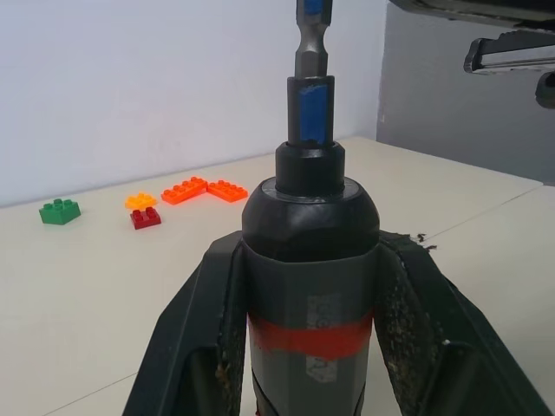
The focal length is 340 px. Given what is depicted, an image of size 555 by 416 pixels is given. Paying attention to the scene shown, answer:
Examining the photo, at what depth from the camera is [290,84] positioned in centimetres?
7.4

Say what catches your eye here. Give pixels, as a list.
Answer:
- red band [310,333]

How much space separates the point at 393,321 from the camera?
74 millimetres

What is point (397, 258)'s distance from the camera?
0.075m

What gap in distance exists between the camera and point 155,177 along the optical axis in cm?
59.9

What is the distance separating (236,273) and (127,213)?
43.1cm

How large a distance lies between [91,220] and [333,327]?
1.460 ft

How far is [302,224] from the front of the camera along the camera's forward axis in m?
0.073

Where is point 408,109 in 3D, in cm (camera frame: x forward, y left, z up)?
(78.9, -30.3, 23.3)

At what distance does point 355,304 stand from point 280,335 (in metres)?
0.019

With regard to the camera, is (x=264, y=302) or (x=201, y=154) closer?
(x=264, y=302)

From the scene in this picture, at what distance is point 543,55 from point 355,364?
0.112 m

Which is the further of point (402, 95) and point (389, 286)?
point (402, 95)

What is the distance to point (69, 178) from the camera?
1.710 feet

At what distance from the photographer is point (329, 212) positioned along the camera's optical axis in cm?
7.4

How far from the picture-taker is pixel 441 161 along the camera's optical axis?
0.642m

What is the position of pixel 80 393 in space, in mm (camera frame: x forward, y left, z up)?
(210, 122, -115)

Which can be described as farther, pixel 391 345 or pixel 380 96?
pixel 380 96
